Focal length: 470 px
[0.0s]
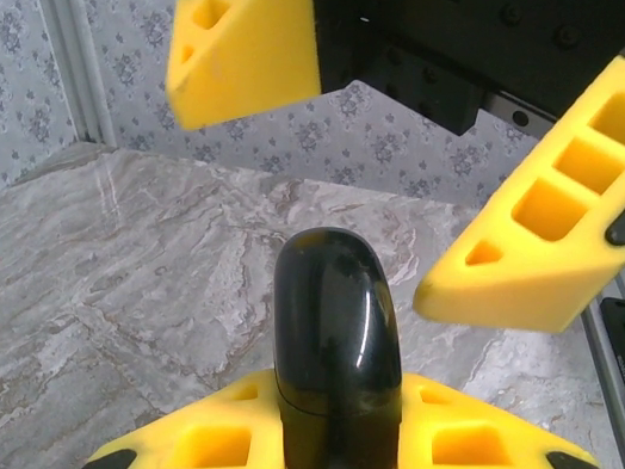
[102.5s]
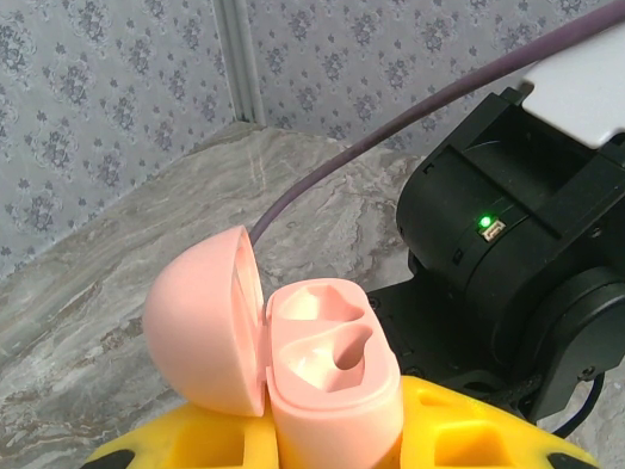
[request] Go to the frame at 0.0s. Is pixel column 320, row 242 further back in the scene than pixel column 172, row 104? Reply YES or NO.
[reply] NO.
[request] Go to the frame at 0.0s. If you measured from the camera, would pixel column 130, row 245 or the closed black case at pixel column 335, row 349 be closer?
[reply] The closed black case at pixel column 335, row 349.
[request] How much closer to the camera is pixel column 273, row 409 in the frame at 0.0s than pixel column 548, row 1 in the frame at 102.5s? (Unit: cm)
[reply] 50.4 cm.
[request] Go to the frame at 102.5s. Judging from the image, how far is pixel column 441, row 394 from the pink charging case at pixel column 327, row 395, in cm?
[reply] 2.4 cm.
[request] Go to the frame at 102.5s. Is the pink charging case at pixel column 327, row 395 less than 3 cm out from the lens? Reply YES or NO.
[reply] NO.
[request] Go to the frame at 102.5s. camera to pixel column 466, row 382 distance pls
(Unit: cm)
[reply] 16.1 cm.
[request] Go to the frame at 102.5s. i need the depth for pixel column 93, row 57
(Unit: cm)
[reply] 63.4 cm.
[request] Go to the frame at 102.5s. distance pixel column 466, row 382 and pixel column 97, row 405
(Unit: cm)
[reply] 37.7 cm.
